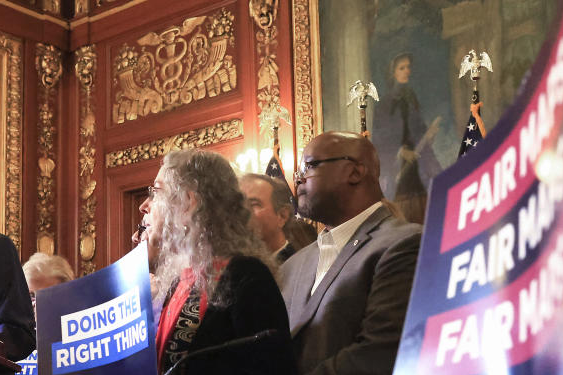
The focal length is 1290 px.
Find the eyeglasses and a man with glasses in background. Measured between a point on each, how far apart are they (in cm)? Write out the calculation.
Eyeglasses: pixel (315, 163), depth ≈ 338.8 cm
Man with glasses in background: pixel (354, 329), depth ≈ 303.9 cm
Gap across the image ≈ 43.5 cm
Depth gap = 338.8 - 303.9 = 34.9 cm
Total distance = √(gap across the image² + depth gap²) = √(43.5² + 34.9²) = 55.8 cm
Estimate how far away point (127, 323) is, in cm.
247.7
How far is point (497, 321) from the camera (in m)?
1.474
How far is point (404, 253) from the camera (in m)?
2.978
